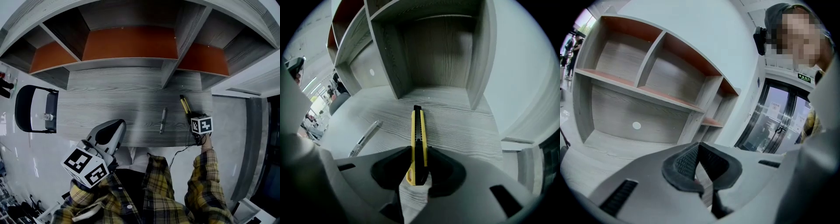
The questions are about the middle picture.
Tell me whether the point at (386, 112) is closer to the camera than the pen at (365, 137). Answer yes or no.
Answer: No.
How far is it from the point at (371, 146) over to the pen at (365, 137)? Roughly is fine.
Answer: approx 4 cm
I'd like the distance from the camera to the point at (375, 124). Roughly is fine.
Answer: Approximately 17 cm.
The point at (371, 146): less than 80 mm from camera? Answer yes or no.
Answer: No.
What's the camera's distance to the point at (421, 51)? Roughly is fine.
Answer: Estimated at 20 cm.
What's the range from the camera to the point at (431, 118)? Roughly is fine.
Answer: Estimated at 16 cm.
